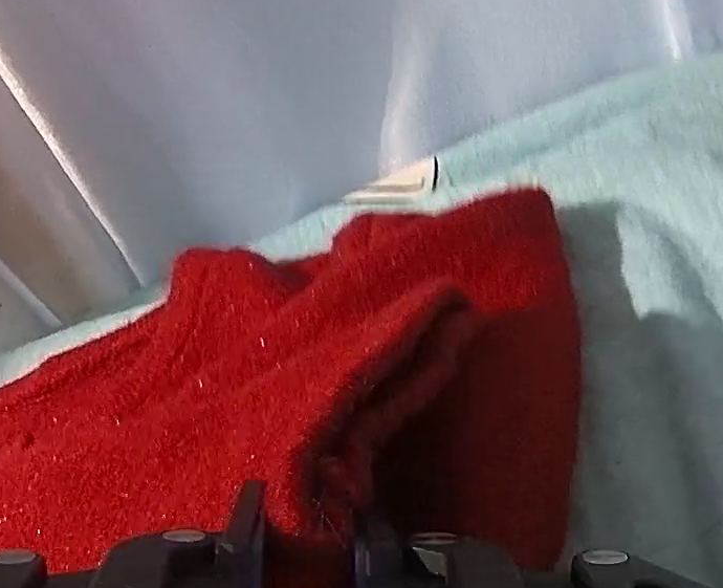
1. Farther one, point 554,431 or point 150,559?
Point 554,431
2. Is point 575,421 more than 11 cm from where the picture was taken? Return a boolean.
True
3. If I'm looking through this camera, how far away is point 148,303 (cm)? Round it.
42 cm
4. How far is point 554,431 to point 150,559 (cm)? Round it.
14 cm
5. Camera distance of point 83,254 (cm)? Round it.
43 cm
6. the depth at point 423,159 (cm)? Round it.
39 cm
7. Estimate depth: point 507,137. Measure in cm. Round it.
36 cm
